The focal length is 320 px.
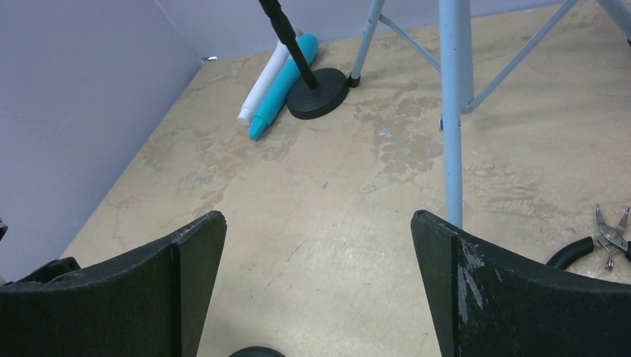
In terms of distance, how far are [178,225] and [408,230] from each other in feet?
1.140

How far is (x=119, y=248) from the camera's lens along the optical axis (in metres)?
0.522

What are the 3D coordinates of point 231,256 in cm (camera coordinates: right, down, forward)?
(-11.7, 9.6, 42.2)

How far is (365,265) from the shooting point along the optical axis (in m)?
0.344

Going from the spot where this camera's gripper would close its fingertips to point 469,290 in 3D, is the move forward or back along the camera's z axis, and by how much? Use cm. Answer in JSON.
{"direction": "back", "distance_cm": 5.6}

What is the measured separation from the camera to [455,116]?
9.28 inches

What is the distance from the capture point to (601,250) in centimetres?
26.8

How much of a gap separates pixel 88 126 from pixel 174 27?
1.057ft

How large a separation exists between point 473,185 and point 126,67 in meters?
0.728

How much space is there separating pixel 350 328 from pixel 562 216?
224 mm

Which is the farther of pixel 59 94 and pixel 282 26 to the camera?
pixel 59 94

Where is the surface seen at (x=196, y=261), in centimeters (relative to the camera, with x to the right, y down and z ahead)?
(-4.5, 2.8, 11.5)

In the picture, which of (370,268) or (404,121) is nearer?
(370,268)

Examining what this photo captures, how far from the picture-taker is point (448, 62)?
0.739ft

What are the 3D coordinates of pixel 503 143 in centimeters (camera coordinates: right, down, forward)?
(20.4, -4.5, 36.1)

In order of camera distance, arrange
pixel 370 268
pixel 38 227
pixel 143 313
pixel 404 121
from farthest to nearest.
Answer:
pixel 38 227 > pixel 404 121 > pixel 370 268 > pixel 143 313

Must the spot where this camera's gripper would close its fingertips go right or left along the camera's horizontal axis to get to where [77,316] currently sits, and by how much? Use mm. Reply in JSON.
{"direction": "left", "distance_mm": 44}

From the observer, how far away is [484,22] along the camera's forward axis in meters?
0.488

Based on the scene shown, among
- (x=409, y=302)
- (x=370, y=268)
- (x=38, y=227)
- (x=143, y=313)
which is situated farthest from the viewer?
(x=38, y=227)

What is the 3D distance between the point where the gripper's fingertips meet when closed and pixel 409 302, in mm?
203

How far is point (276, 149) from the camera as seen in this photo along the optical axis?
20.03 inches

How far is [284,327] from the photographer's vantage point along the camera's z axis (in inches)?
13.41

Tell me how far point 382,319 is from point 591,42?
0.416 metres

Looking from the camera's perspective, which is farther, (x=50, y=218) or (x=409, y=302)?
(x=50, y=218)

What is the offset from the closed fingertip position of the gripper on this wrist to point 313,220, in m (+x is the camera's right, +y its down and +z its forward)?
(-0.008, 0.031, 0.254)

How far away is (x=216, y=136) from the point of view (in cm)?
59.6

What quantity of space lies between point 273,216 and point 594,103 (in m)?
0.393
